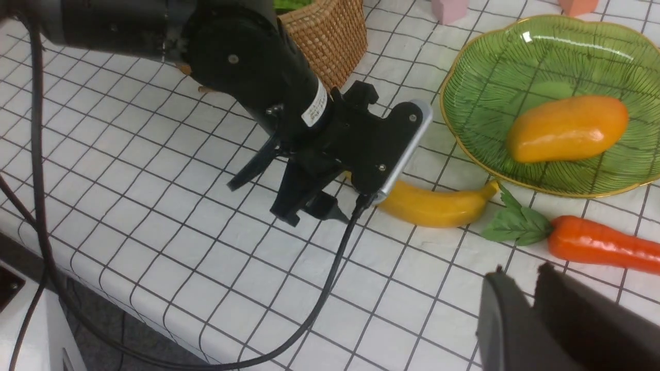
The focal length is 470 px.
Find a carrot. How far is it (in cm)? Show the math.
Location: (603, 250)
Opposite edges: (568, 260), (583, 218)
Size in the image = √((583 − 568)² + (260 − 218)²) = 45 px
Real size ≈ 4.0 cm
Distance = focal length × real size ÷ size in the image = 470 × 4.0 ÷ 45 = 41.8 cm
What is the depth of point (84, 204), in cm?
57.3
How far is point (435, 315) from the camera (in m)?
0.438
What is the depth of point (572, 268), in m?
0.442
